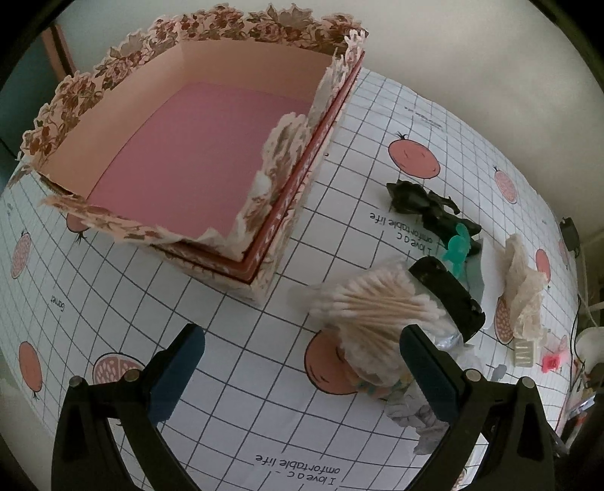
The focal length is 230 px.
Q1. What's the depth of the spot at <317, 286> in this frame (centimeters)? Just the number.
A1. 16.8

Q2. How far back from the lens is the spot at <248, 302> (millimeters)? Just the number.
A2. 158

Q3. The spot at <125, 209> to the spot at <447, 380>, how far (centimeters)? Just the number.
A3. 25.4

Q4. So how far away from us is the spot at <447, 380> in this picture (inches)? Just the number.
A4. 2.5

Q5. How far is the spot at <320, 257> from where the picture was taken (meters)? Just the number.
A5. 0.175

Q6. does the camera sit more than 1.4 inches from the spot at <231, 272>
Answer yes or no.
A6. Yes.

